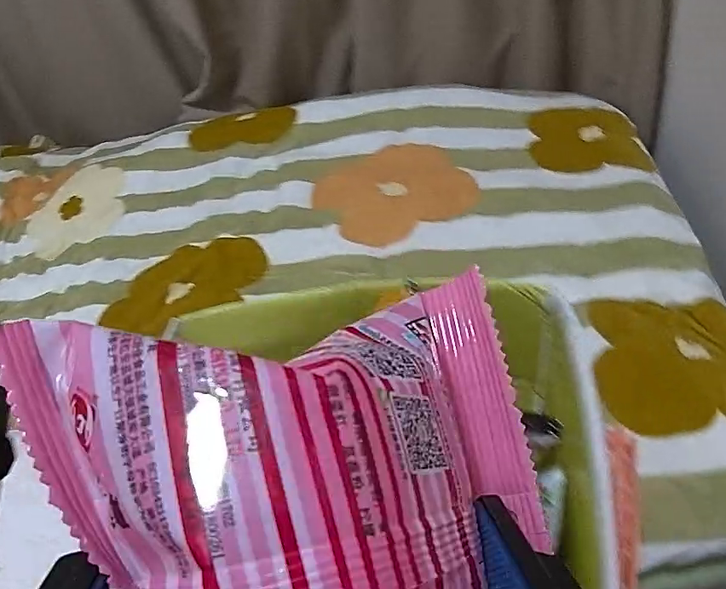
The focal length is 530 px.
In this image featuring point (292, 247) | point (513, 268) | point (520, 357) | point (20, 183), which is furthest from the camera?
point (20, 183)

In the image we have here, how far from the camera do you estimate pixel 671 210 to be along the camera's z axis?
2.539 feet

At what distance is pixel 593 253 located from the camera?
0.733 meters

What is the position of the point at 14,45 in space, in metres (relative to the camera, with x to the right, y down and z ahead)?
(-1.002, -0.802, 1.187)

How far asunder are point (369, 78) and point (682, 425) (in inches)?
43.65

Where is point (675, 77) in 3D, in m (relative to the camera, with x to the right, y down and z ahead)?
(0.736, -0.531, 0.995)

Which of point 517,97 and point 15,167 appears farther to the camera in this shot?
point 15,167

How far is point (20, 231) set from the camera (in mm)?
1076

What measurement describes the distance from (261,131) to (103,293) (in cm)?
50.9

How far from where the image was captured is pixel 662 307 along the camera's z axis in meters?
0.616

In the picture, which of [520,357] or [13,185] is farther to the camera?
[13,185]

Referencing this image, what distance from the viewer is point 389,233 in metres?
0.838

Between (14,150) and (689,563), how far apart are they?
1877 millimetres

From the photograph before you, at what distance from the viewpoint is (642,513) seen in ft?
1.420

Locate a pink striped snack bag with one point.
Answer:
[280, 470]

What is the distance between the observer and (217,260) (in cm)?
85.5

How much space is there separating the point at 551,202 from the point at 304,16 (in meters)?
0.764

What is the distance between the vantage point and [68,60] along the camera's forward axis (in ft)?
4.075
